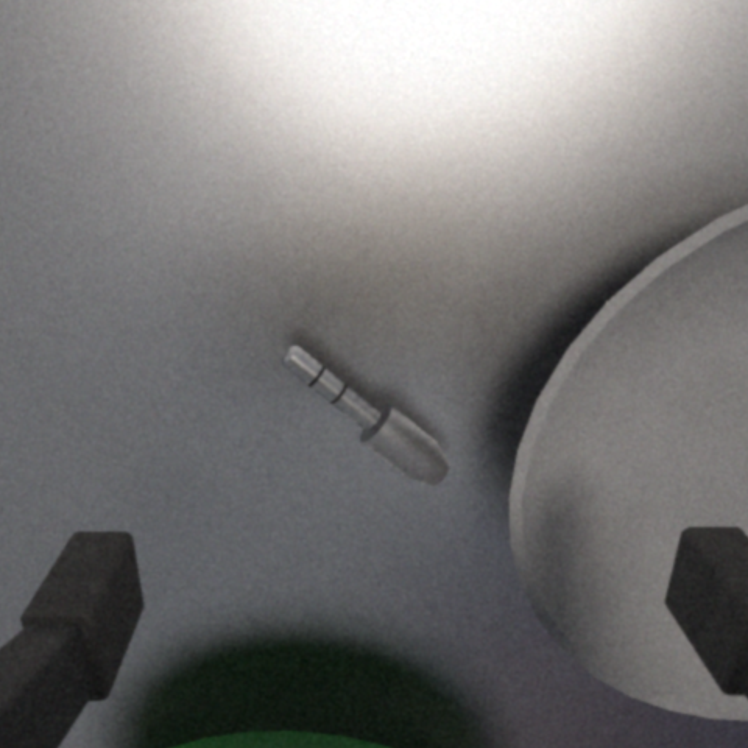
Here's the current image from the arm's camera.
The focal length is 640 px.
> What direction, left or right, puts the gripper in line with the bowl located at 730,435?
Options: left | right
right
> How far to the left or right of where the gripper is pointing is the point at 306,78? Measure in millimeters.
Left by 18 mm
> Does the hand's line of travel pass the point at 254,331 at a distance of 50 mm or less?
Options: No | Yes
Yes
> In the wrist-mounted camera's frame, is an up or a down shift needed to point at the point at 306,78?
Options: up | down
up
